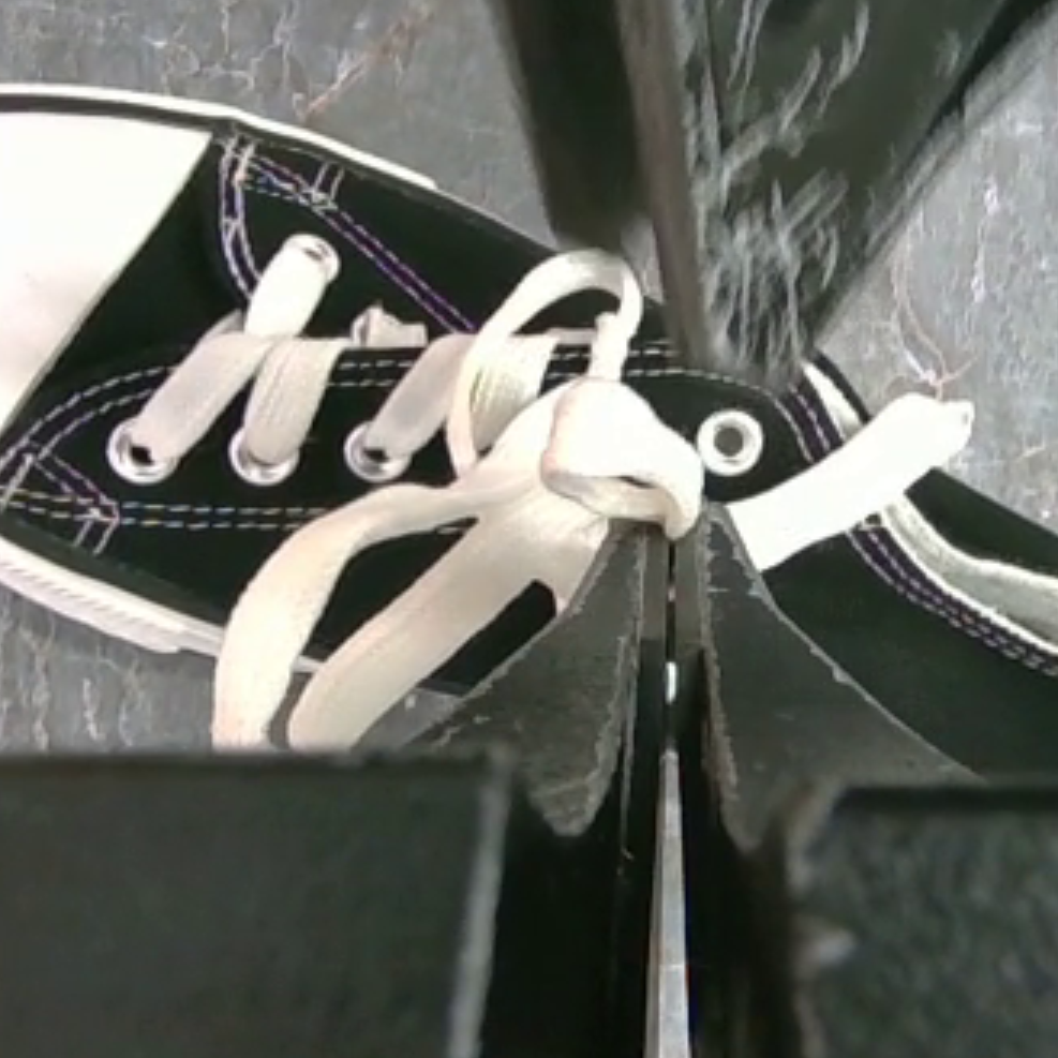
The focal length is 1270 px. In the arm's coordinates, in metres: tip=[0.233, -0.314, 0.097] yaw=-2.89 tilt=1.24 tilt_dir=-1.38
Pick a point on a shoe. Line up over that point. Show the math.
Shoe: at (239, 397)
Spot straight below the gripper: (676, 535)
Offset right in the image ≈ -0.058 m
Offset up in the image ≈ 0.025 m
Image right, in the arm's axes = (cos(yaw), sin(yaw)) = (cos(-2.89), sin(-2.89)) = (-0.969, -0.249)
Image up, in the arm's axes = (-sin(yaw), cos(yaw)) = (0.249, -0.969)
Move = offset right × image right + offset up × image up = -0.058 × (-0.969, -0.249) + 0.025 × (0.249, -0.969) = (0.062, -0.010) m
Goal = tip + move = (0.233, -0.314) + (0.062, -0.010) = (0.295, -0.324) m
Length of the move = √(0.062² + (-0.010)²) = 0.063 m
Already lined up (within 0.02 m)? 0.063 ≥ 0.02, so no
